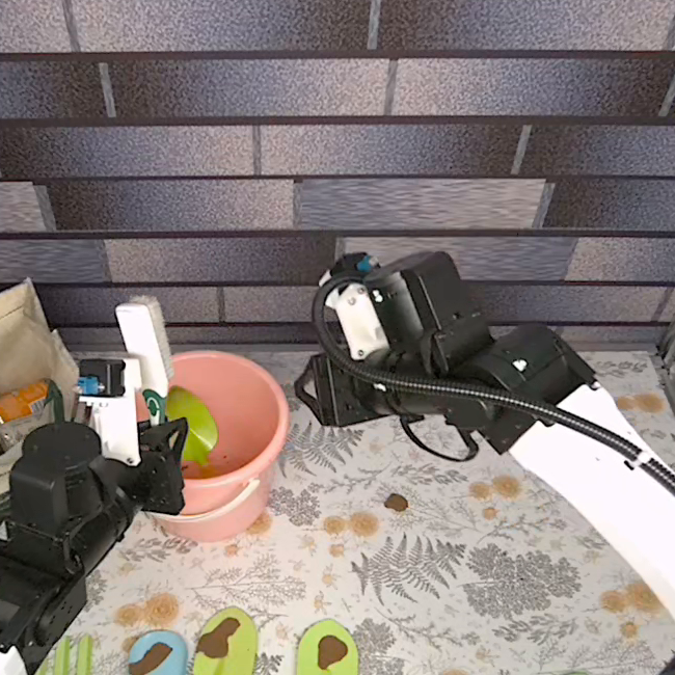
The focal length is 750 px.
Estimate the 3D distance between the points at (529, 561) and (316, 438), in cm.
34.2
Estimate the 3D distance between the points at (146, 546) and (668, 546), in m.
0.69
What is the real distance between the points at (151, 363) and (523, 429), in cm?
34.2
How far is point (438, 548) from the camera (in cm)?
100.6
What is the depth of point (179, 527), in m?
1.00
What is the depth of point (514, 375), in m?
0.50
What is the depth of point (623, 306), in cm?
122.0
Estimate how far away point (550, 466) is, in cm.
50.2
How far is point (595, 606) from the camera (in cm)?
95.0
